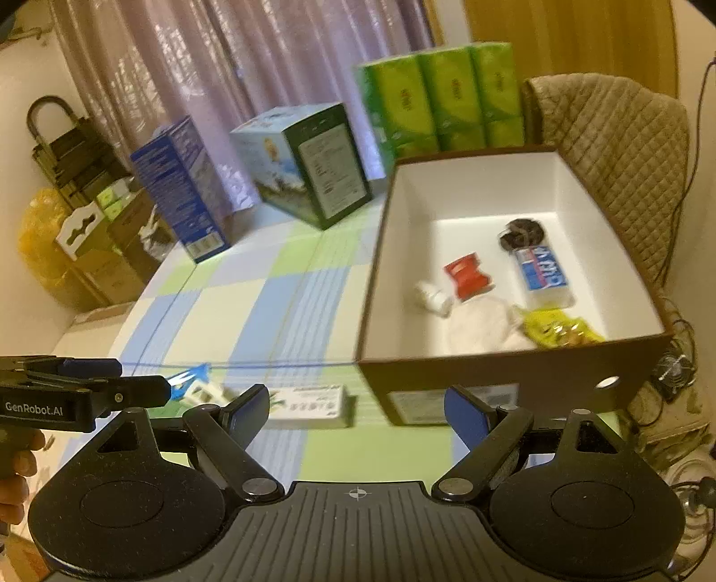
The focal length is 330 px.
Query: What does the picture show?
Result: A black robotic gripper faces a table with a checked cloth, holding a large open box of small items, several other boxes and green packs, with a quilted chair and curtains behind.
Query: In this image, which is closer: the box at (506, 394) or point (358, 121)?
Result: the box at (506, 394)
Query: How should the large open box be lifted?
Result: Keep it level and support it from both sides so the loose items inside don't spill out.
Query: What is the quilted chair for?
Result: It is normally used for sitting on.
Query: For point (468, 44) and point (479, 460), whose distance to the camera is larger?
Result: point (468, 44)
Query: What's the distance to point (279, 264) from the camera position?
Result: 22.4 in
